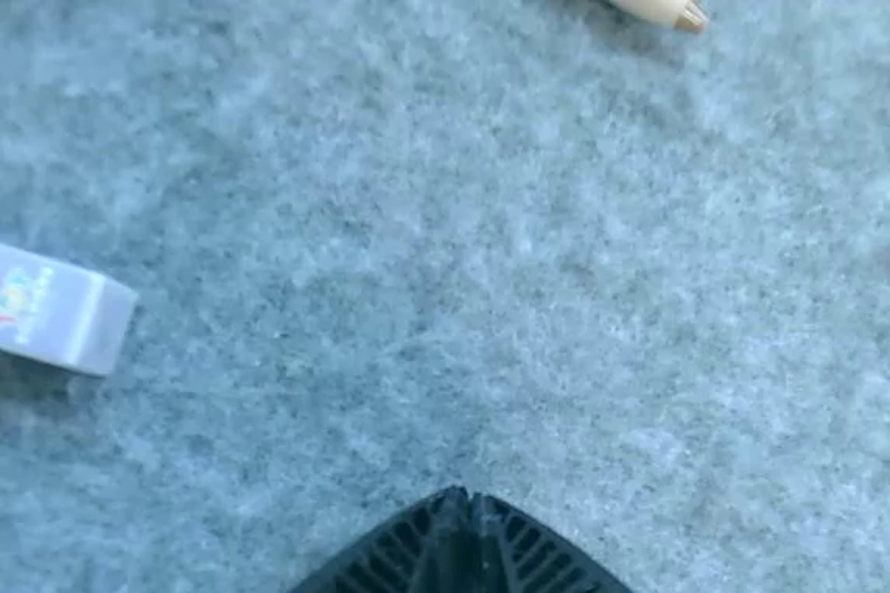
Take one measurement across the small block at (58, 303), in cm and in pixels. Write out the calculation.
Real size ≈ 1.6 cm
Edges: (42, 361), (70, 265)
Size in the image = √((70 − 42)² + (361 − 265)²) = 100 px
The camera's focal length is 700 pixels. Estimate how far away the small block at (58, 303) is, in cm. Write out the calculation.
Distance from the camera = focal length × real size ÷ size in the image = 700 × 1.6 ÷ 100 = 11.2 cm
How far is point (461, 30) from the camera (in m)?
0.14
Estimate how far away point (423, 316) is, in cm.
13.6
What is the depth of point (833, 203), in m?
0.15
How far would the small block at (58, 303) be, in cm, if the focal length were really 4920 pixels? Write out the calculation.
Distance from the camera = focal length × real size ÷ size in the image = 4920 × 1.6 ÷ 100 = 78.7 cm
